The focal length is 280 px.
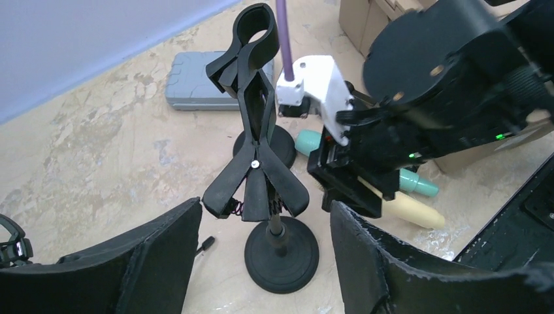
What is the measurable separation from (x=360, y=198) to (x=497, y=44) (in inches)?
6.54

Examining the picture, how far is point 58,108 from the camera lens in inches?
22.06

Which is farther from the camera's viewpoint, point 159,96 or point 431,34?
point 159,96

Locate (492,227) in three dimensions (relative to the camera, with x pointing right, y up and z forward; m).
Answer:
(0.319, -0.102, 0.420)

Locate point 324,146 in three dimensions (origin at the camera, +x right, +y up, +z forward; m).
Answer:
(0.037, 0.011, 0.243)

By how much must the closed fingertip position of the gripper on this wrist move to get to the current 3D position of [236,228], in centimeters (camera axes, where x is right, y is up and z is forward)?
(-6.2, -8.3, 28.8)

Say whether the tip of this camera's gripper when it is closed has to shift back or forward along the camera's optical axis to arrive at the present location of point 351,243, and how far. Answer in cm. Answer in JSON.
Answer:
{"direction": "back", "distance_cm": 4.5}

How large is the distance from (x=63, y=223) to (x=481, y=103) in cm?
56.7

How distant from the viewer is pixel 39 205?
466 millimetres

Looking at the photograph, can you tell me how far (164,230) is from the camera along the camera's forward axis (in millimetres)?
98

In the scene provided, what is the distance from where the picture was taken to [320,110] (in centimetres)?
22.3

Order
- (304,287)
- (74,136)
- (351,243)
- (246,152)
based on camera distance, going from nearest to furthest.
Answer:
(351,243)
(246,152)
(304,287)
(74,136)

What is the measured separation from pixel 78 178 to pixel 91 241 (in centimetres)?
12.3

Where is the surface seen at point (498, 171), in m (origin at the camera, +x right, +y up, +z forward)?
(0.364, -0.019, 0.464)

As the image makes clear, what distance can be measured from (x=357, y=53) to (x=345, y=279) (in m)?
0.57

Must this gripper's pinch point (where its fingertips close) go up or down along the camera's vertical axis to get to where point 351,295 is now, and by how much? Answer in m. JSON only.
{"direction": "down", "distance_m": 0.026}

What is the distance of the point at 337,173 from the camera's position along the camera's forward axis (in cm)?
24.3

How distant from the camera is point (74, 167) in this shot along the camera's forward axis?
497mm

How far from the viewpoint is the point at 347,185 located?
0.829 feet

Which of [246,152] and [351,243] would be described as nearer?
[351,243]

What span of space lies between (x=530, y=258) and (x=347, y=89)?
15.04 inches

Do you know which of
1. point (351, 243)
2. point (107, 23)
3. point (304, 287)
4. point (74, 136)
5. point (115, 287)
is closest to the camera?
point (115, 287)

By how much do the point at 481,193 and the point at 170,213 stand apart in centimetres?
49.6

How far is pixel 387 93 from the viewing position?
0.16 metres

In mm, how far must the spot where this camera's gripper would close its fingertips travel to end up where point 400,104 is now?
90

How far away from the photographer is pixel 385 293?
0.235 feet

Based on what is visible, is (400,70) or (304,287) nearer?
(400,70)
